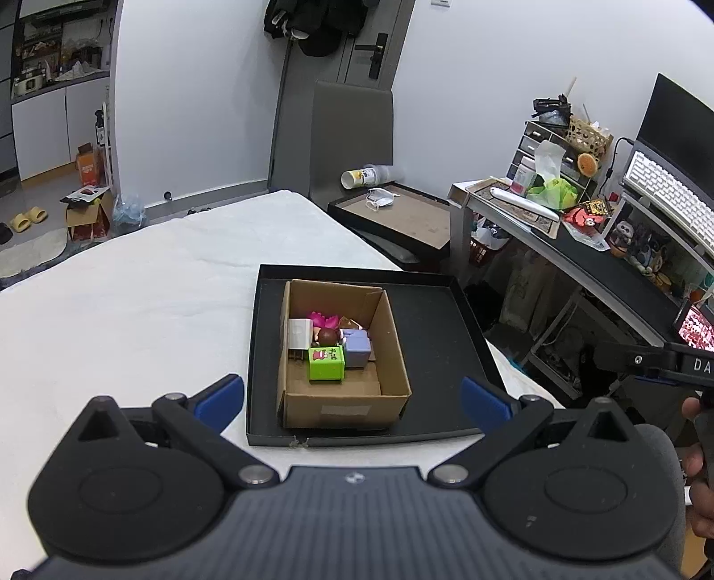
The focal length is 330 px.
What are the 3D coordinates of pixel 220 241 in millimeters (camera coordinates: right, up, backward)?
(-299, 129, -701)

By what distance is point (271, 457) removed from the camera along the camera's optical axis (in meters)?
0.38

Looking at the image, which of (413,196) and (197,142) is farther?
(197,142)

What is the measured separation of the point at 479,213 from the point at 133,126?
1501 mm

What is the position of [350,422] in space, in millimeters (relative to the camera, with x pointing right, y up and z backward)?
(-3, -158, -401)

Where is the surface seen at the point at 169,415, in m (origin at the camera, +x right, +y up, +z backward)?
(-0.050, -0.032, -0.077)

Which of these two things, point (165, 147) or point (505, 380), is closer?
point (505, 380)

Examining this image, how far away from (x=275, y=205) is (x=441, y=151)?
624 mm

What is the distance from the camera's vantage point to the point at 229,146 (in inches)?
61.92

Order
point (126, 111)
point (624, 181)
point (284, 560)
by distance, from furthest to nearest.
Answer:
point (126, 111) → point (624, 181) → point (284, 560)

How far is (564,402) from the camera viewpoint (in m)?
0.85

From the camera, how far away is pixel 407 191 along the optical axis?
1.17m

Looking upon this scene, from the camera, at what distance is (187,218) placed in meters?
0.74

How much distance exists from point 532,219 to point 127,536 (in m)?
0.69

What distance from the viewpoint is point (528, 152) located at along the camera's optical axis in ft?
2.35

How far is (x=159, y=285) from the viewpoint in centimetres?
56.0

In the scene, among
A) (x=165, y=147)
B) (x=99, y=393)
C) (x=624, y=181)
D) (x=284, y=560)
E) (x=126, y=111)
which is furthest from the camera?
(x=165, y=147)

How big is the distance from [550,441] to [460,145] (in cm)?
112.9

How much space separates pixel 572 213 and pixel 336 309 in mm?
596

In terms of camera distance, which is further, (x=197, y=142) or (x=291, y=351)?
(x=197, y=142)

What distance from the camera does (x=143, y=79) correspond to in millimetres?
1014

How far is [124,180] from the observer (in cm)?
126.5

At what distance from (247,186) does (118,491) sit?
197.4 cm
